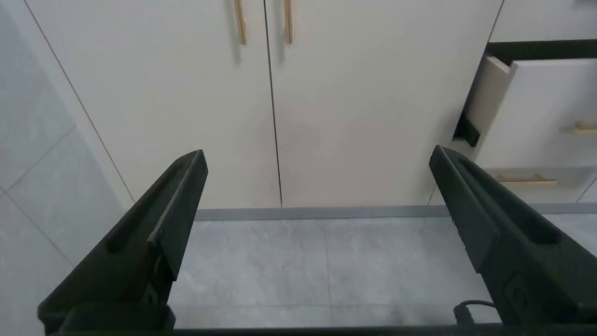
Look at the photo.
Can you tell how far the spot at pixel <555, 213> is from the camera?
37.5 inches.
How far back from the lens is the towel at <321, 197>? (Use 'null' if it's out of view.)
null
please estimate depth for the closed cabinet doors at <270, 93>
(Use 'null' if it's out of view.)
24.7 inches.
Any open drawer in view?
Yes.
